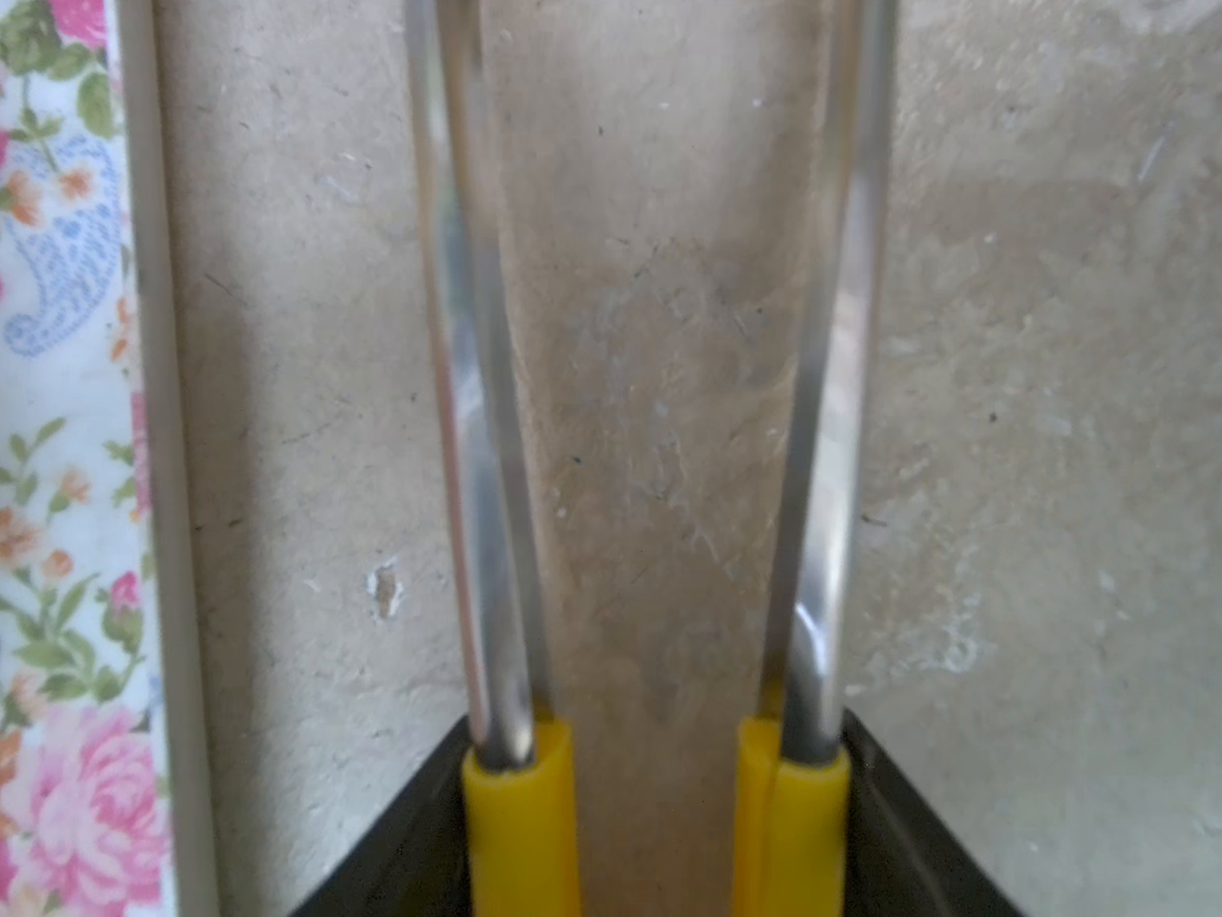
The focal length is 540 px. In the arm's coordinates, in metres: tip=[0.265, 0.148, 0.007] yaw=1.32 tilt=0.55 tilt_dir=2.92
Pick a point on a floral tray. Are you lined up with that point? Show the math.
Floral tray: at (43, 828)
Where the gripper would land: (656, 735)
Gap right in the picture ~ -0.108 m
Gap up in the picture ~ -0.015 m
Picture right, in the arm's axes = (cos(yaw), sin(yaw)) = (cos(1.32), sin(1.32)) = (0.248, 0.969)
Picture up, in the arm's axes = (-sin(yaw), cos(yaw)) = (-0.969, 0.248)
Move = gap right * picture right + gap up * picture up = -0.108 * (0.248, 0.969) + (-0.015) * (-0.969, 0.248) = (-0.012, -0.108) m
Target = tip + move = (0.265, 0.148) + (-0.012, -0.108) = (0.253, 0.040) m
Length of the move = sqrt((-0.012)**2 + (-0.108)**2) = 0.109 m
Lined up (within 0.02 m)? 0.109 >= 0.02, so no
